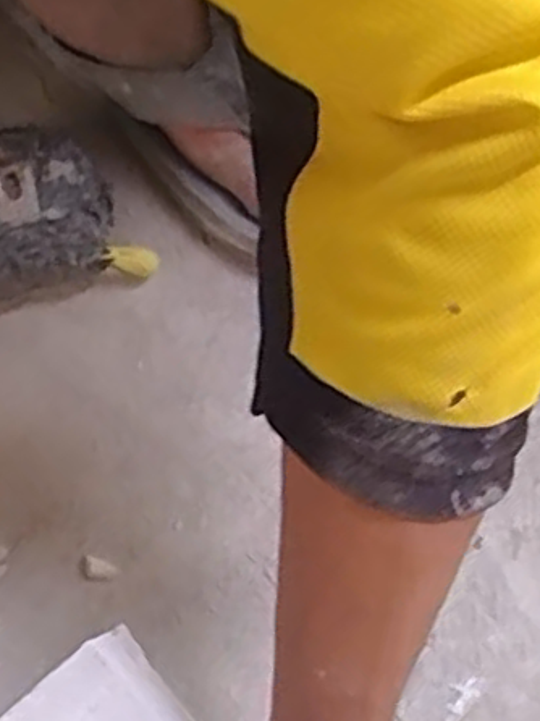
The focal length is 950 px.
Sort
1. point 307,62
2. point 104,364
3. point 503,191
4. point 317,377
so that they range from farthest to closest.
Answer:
point 104,364, point 317,377, point 503,191, point 307,62

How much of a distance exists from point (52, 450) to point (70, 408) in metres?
0.023

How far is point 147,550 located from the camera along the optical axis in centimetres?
45.8

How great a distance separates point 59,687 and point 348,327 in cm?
19.6

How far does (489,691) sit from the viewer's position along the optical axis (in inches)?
17.41

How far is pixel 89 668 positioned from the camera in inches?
13.69

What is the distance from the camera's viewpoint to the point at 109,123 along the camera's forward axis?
512 millimetres

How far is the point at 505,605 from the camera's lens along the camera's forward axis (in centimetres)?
45.5

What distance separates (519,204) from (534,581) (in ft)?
0.974

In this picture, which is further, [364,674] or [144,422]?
[144,422]

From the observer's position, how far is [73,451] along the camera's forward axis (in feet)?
1.554

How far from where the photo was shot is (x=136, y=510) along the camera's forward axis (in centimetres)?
46.4

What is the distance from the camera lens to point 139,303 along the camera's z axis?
0.488m

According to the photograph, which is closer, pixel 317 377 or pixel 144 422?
pixel 317 377

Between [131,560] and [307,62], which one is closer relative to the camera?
[307,62]

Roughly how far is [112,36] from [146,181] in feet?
0.251

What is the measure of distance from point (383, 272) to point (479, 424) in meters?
0.048

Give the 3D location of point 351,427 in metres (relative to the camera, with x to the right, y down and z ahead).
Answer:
(0.021, 0.017, 0.245)

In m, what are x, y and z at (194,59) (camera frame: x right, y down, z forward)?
(-0.036, -0.142, 0.452)

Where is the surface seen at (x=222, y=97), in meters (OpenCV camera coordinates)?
(-0.023, -0.125, 0.459)

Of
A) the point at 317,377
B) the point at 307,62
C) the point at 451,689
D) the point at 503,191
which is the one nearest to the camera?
the point at 307,62

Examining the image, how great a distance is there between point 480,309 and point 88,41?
32.0cm

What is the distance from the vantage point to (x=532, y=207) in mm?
206
